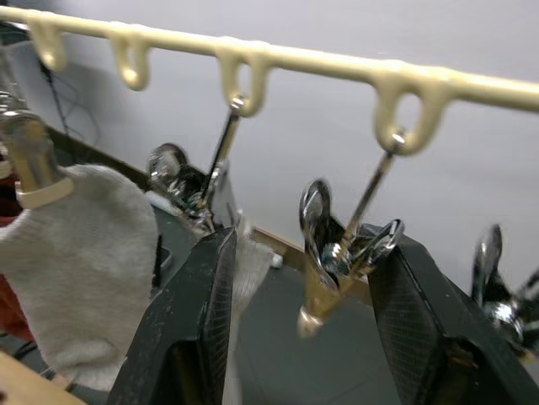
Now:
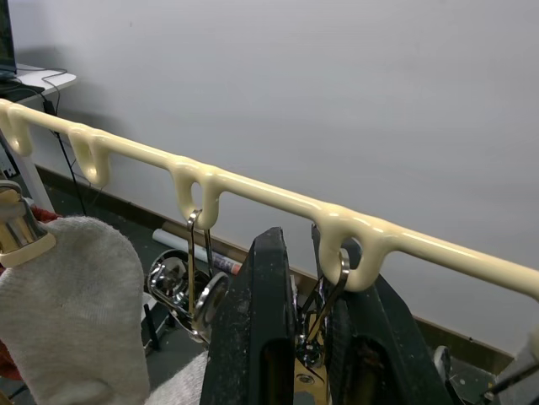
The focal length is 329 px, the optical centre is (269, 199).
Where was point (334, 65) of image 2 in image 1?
[340, 37]
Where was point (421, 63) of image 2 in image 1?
[427, 43]
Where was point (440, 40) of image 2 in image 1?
[449, 21]
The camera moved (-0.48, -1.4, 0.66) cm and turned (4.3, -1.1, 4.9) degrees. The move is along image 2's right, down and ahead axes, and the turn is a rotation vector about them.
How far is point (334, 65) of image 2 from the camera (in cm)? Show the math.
Same point in image 1: (340, 37)
Lens distortion: small
Without the rotation = (340, 37) rotated by (-4.3, 1.1, -4.9) degrees = (331, 61)
Parallax in y = 61 - 65 = -4 px, too small to triangulate
Estimated depth ≈ 72.5 cm
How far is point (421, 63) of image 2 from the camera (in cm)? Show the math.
Same point in image 1: (427, 43)
Lens distortion: small
Without the rotation = (427, 43) rotated by (-4.3, 1.1, -4.9) degrees = (417, 58)
Parallax in y = 58 - 63 = -5 px, too small to triangulate
Estimated depth ≈ 65.8 cm
